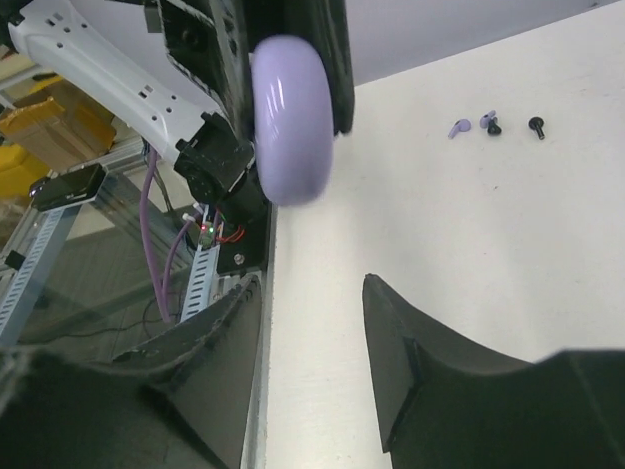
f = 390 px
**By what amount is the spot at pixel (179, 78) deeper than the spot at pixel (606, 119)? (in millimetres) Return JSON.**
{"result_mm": 261}

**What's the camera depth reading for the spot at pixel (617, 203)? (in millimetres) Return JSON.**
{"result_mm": 376}

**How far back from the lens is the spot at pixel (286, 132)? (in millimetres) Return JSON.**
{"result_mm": 98}

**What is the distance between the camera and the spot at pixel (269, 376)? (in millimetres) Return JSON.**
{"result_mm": 396}

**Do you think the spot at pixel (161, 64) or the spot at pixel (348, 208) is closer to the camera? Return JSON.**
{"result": "spot at pixel (348, 208)"}

